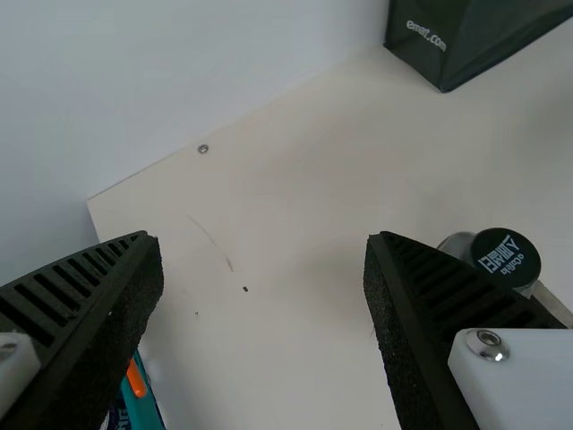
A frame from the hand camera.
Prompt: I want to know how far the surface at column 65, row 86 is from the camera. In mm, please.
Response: 345 mm

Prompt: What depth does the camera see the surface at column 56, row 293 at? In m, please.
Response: 0.087 m

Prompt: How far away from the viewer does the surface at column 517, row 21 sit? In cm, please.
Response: 43.9 cm

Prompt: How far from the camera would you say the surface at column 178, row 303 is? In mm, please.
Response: 385 mm

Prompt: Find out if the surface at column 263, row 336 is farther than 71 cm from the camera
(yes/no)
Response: no

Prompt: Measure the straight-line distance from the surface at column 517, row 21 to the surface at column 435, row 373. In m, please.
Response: 0.532 m

